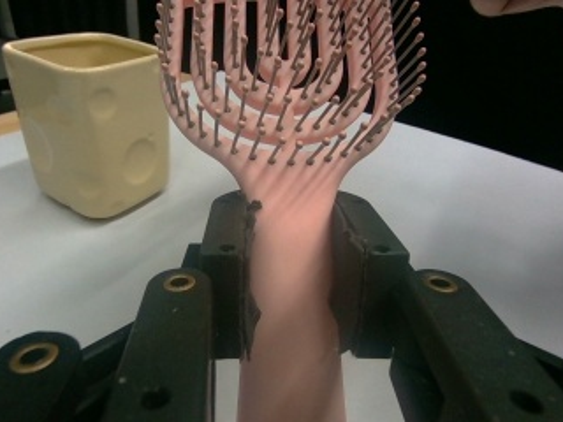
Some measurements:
what is distance of the surface at (484, 196) to the camera
In meters, please. Format: JSON
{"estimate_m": 0.384}
0.2 m: is the surface at (479, 211) farther than that from the camera? Format: JSON
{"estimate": true}
Tell me: the pink brush near (292, 132) or the surface at (99, 261), which is nearer the camera? Format: JSON
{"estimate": "pink brush near (292, 132)"}
Check: the surface at (252, 83) nearer than 0.2 m to camera? Format: JSON
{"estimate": true}
